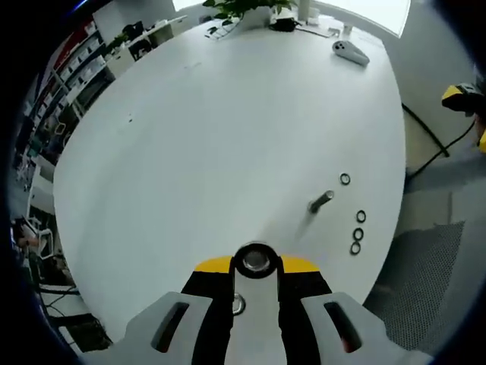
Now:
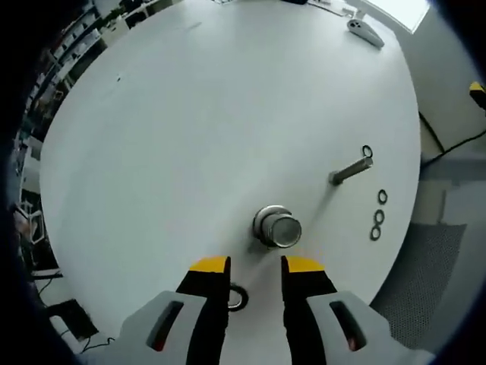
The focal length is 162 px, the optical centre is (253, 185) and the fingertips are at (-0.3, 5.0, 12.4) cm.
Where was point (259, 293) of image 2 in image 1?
[256, 300]
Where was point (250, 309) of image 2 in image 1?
[248, 315]
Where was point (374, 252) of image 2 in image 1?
[356, 265]
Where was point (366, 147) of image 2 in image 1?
[344, 175]
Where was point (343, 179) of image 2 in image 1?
[320, 206]
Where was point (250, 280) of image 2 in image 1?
[247, 290]
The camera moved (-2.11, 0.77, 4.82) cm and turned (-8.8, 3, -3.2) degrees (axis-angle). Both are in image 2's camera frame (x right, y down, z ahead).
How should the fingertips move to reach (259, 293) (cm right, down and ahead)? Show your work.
Match in image 1: (256, 300)
Lens distortion: too large to triangulate
Estimated depth ≈ 13.7 cm
Right of the camera ≈ 0.5 cm
Down from the camera ≈ 10.8 cm
From the fingertips = (right, down, depth) − fingertips = (0.5, 10.8, 13.7) − (-0.3, 5.0, 12.4) = (0.8, 5.8, 1.3) cm
Would the fingertips close on that exact spot? no
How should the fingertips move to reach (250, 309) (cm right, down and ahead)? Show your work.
Match in image 1: (248, 315)
Lens distortion: too large to triangulate
Estimated depth ≈ 13.3 cm
Right of the camera ≈ -0.3 cm
Down from the camera ≈ 12.9 cm
From the fingertips = (right, down, depth) − fingertips = (-0.3, 12.9, 13.3) − (-0.3, 5.0, 12.4) = (0.0, 7.9, 0.9) cm
Would the fingertips close on that exact spot? no
